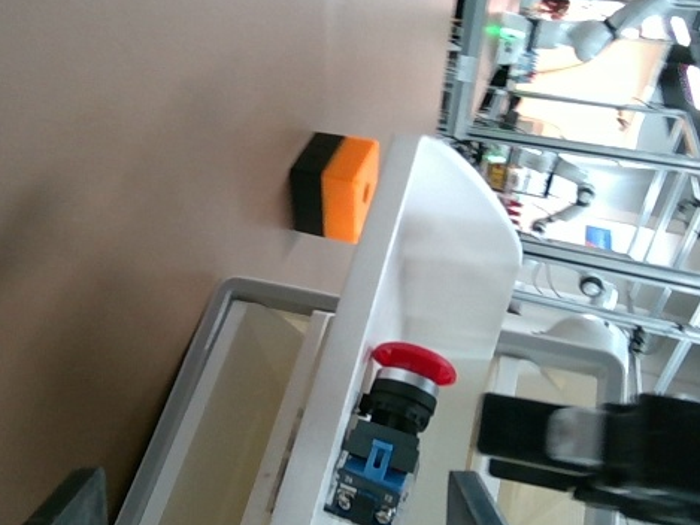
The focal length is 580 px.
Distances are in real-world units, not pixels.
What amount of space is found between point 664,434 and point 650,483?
1.7cm

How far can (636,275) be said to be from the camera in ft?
4.628

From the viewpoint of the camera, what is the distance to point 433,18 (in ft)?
3.514

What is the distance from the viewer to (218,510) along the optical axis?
15.29 inches

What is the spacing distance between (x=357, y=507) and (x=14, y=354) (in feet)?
0.561

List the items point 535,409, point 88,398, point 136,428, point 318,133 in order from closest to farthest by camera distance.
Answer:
1. point 535,409
2. point 88,398
3. point 136,428
4. point 318,133

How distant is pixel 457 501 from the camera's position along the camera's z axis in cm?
13.8

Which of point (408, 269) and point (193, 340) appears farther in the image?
point (193, 340)

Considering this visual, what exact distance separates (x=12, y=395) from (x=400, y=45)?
0.753 metres

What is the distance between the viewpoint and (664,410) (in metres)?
0.194

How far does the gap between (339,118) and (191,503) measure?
1.414 feet

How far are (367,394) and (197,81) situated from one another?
21.8cm

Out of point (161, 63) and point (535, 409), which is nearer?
point (535, 409)

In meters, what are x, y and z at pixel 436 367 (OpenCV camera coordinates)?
(0.041, 0.051, 0.280)

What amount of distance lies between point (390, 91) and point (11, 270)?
0.702m

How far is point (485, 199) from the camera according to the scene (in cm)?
30.5

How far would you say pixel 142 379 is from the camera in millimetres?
364

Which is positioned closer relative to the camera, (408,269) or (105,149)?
(105,149)

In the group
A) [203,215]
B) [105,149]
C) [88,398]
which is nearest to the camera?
[105,149]

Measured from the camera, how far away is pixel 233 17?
382mm

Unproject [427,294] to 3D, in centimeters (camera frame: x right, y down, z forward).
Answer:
(4.8, 2.0, 36.1)

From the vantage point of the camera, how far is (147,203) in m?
0.329

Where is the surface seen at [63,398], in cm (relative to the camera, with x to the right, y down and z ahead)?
(-15.0, 7.2, 29.1)
